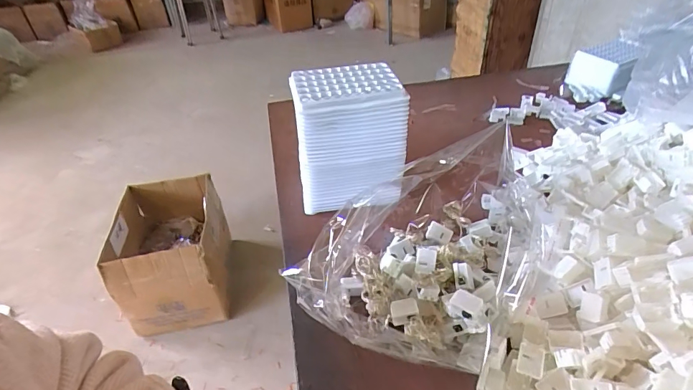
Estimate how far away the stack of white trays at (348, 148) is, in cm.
52.6
